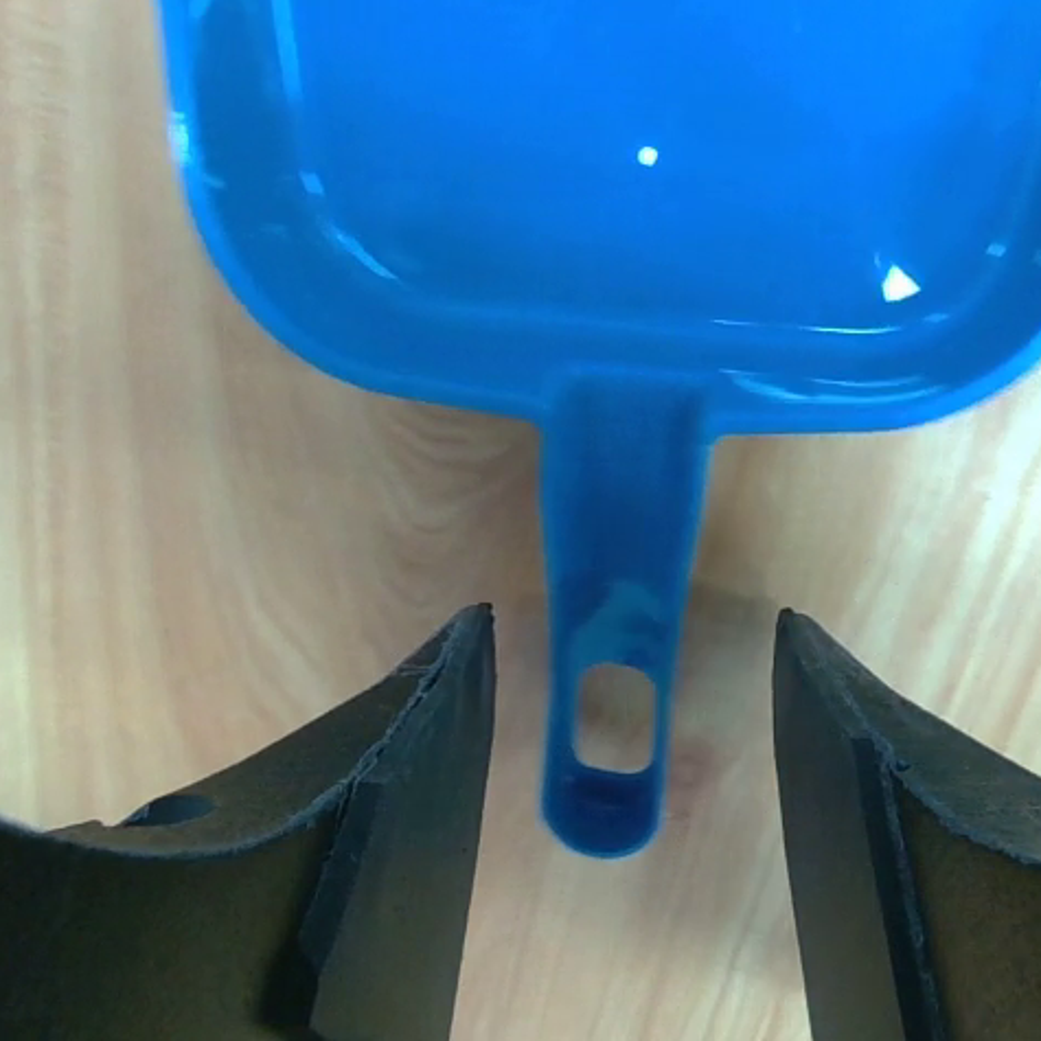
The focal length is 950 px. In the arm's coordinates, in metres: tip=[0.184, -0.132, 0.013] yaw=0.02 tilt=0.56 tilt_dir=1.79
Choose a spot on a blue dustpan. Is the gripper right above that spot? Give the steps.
Blue dustpan: at (649, 218)
Spot straight below the gripper: (634, 634)
Gap right in the picture ≈ 0.001 m
Gap up in the picture ≈ 0.062 m
Picture right, in the arm's axes = (cos(yaw), sin(yaw)) = (cos(0.02), sin(0.02)) = (1.000, 0.020)
Picture up, in the arm's axes = (-sin(yaw), cos(yaw)) = (-0.020, 1.000)
Move = gap right · picture right + gap up · picture up = 0.001 · (1.000, 0.020) + 0.062 · (-0.020, 1.000) = (0.000, 0.062) m
Target = tip + move = (0.184, -0.132) + (0.000, 0.062) = (0.184, -0.070) m
Length of the move = √(0.000² + 0.062²) = 0.062 m
Lined up (within 0.02 m)? 0.062 ≥ 0.02, so no
